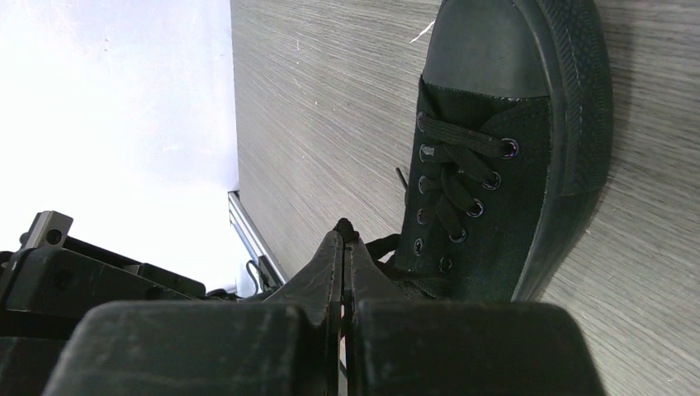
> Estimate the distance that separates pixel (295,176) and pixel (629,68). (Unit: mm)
355 mm
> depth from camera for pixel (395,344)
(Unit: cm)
3.2 cm
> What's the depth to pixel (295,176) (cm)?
44.4 cm
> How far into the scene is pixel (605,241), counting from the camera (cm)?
15.7 cm
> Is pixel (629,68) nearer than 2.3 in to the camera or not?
no
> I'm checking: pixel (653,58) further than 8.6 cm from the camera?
yes
